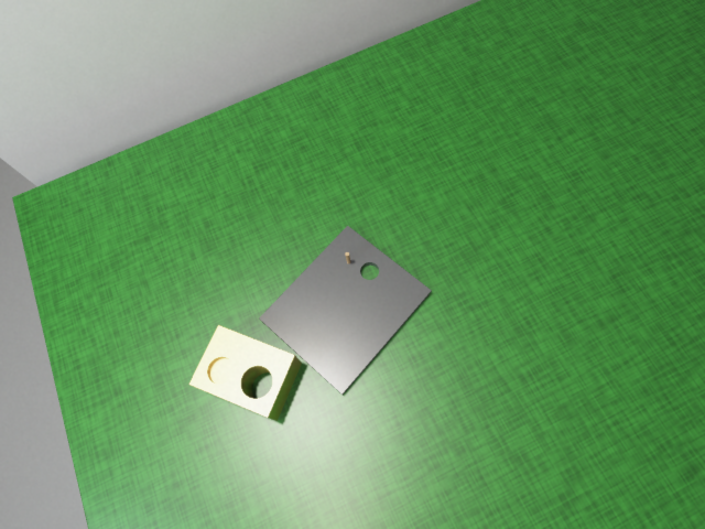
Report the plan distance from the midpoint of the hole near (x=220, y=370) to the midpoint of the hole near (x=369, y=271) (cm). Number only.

23.7

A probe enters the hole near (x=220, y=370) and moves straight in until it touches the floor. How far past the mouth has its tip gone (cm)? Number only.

1.1

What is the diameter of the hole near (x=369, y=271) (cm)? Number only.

2.7

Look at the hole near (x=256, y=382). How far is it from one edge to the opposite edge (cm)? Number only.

4.1

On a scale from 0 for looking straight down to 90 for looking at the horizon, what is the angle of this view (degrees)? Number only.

22

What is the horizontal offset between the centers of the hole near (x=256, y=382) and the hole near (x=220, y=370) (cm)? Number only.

4.9

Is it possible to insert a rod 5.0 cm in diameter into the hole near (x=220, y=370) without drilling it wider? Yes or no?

no

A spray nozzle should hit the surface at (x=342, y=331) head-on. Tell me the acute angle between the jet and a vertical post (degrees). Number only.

0

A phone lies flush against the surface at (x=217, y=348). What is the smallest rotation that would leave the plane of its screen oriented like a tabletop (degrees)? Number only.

0

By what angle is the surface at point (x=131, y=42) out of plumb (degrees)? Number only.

0

